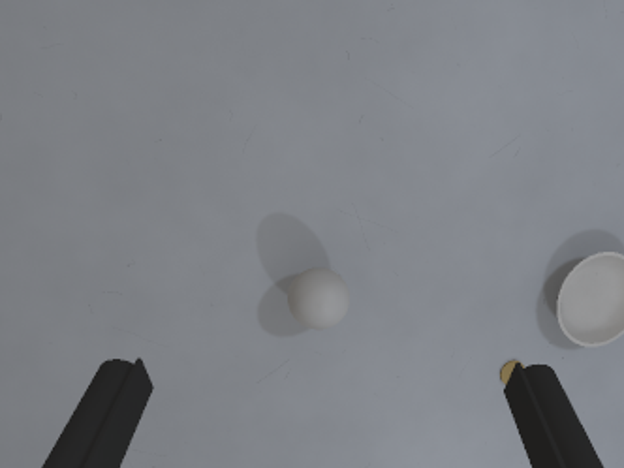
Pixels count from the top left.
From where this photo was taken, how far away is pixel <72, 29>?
approx. 10.7 in
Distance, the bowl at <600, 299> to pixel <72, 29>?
approx. 16.7 in
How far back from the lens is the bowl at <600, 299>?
approx. 12.6 in
